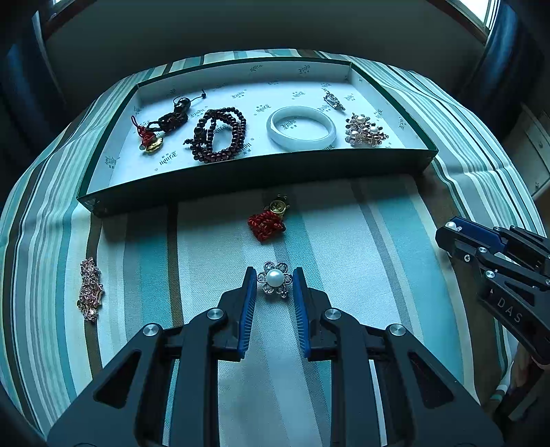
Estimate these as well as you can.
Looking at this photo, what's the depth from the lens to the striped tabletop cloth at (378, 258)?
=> 14.0 centimeters
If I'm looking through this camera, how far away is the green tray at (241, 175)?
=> 14.4 centimeters
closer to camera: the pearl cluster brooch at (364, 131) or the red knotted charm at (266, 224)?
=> the red knotted charm
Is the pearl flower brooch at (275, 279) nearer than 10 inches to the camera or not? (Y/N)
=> Y
